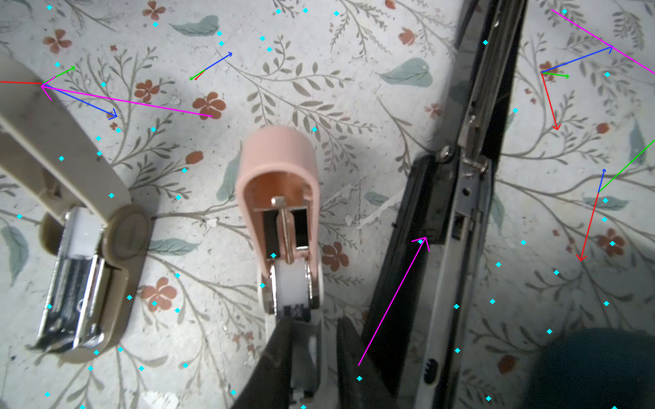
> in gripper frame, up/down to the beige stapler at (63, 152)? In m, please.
0.067 m up.
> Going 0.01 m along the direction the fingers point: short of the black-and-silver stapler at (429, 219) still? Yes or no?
Yes.
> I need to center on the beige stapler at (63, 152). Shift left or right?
Left.
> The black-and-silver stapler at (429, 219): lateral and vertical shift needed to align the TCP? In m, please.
0.056 m right, 0.029 m up.
